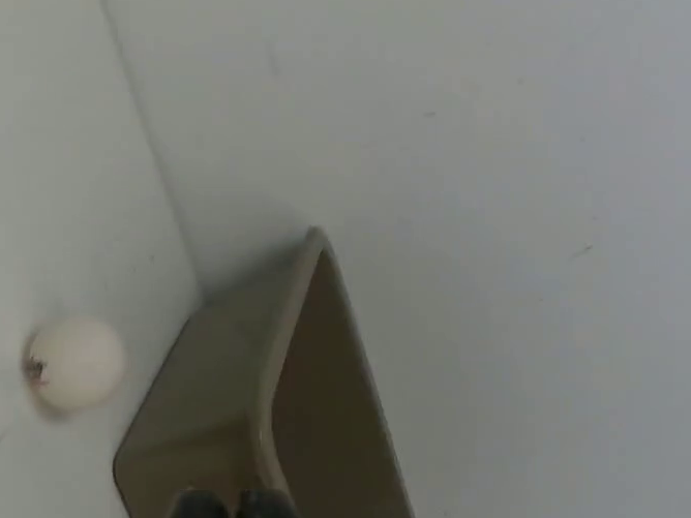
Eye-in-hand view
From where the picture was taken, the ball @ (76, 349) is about fifteen inches away.
